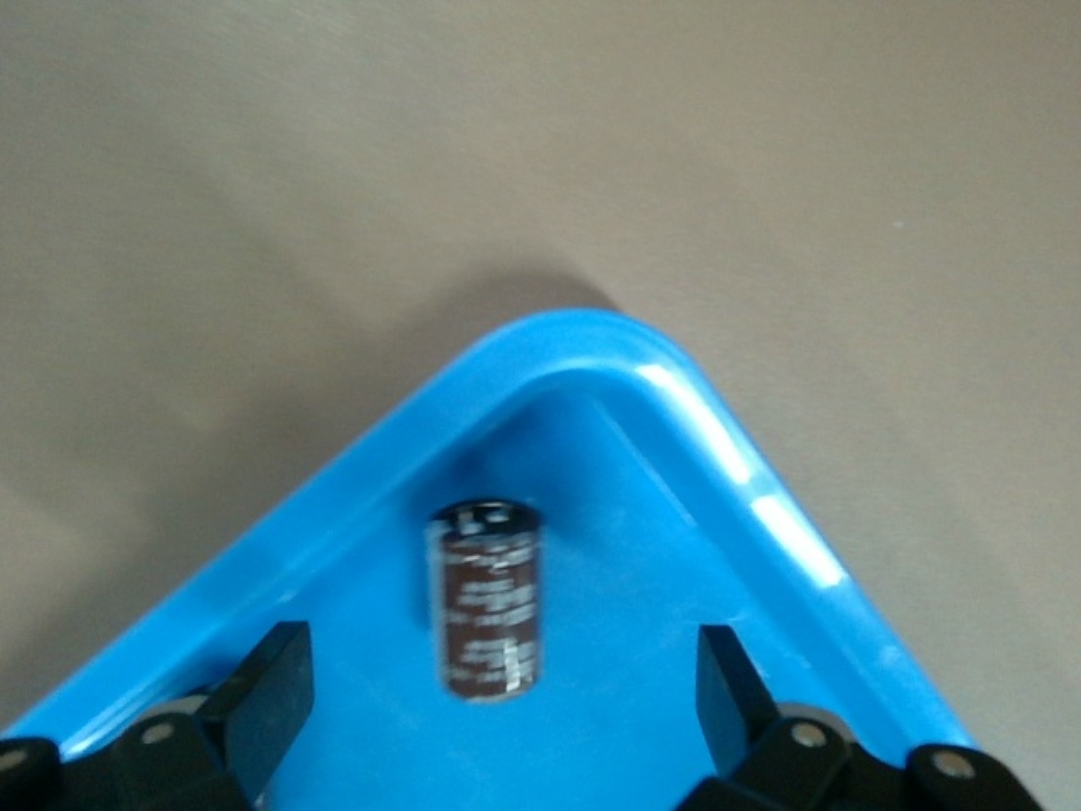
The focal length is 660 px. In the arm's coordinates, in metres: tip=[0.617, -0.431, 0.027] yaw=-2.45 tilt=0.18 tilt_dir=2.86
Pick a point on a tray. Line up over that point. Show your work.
Tray: pixel (576, 348)
Spot straight below the gripper: (504, 660)
Offset right in the picture ≈ 0.019 m
Offset up in the picture ≈ 0.078 m
Picture right, in the arm's axes = (cos(yaw), sin(yaw)) = (cos(-2.45), sin(-2.45)) = (-0.770, -0.638)
Picture up, in the arm's axes = (-sin(yaw), cos(yaw)) = (0.638, -0.770)
Move = offset right × picture right + offset up × picture up = 0.019 × (-0.770, -0.638) + 0.078 × (0.638, -0.770) = (0.035, -0.072) m
New position = tip + move = (0.617, -0.431) + (0.035, -0.072) = (0.652, -0.503) m
Distance to move = √(0.035² + (-0.072)²) = 0.080 m
Lined up already (within 0.02 m)? 0.080 ≥ 0.02, so no
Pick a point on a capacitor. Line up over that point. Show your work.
Capacitor: pixel (487, 598)
Spot straight below the gripper: (504, 660)
Offset right in the picture ≈ -0.003 m
Offset up in the picture ≈ 0.020 m
Picture right, in the arm's axes = (cos(yaw), sin(yaw)) = (cos(-2.45), sin(-2.45)) = (-0.770, -0.638)
Picture up, in the arm's axes = (-sin(yaw), cos(yaw)) = (0.638, -0.770)
Move = offset right × picture right + offset up × picture up = -0.003 × (-0.770, -0.638) + 0.020 × (0.638, -0.770) = (0.015, -0.013) m
New position = tip + move = (0.617, -0.431) + (0.015, -0.013) = (0.632, -0.444) m
Distance to move = √(0.015² + (-0.013)²) = 0.01985 m
Lined up already (within 0.02 m)? 0.01985 < 0.02, so yes
